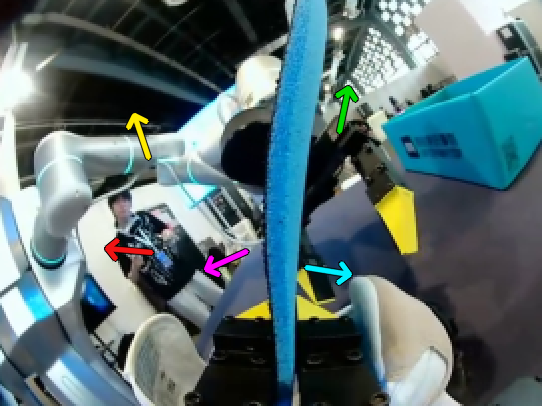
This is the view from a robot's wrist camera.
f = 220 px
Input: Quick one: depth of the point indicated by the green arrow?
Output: 650 cm
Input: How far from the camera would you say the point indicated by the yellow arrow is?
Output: 387 cm
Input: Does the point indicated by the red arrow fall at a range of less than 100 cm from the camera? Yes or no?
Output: no
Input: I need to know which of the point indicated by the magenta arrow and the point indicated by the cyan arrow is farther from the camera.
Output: the point indicated by the magenta arrow
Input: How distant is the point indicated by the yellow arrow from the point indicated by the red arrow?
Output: 314 cm
